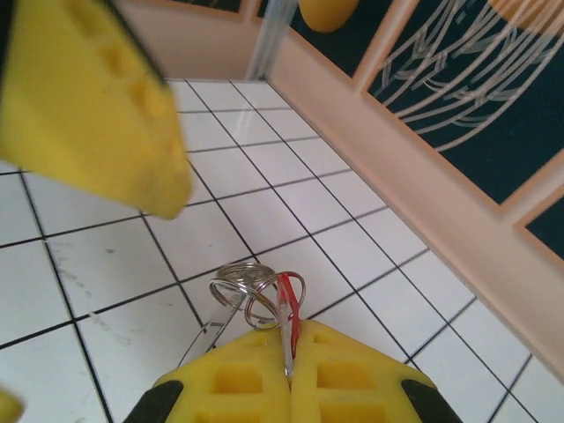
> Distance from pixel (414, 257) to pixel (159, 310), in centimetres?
38.8 centimetres
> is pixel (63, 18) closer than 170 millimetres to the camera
Yes
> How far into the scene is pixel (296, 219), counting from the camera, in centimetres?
50.6 centimetres or so.
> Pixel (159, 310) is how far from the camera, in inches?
Depth: 13.4 inches.
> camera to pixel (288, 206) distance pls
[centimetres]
I'd say 52.0 centimetres.
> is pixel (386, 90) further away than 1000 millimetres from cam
No
